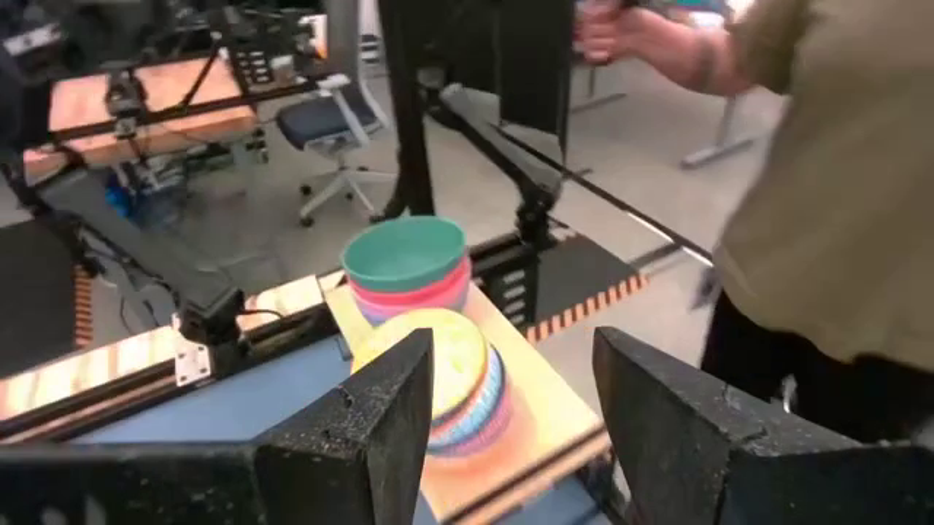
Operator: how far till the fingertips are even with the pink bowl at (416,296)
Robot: 39.9 cm
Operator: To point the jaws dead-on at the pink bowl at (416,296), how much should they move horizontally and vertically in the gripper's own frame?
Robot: left: 7.4 cm; down: 16.0 cm
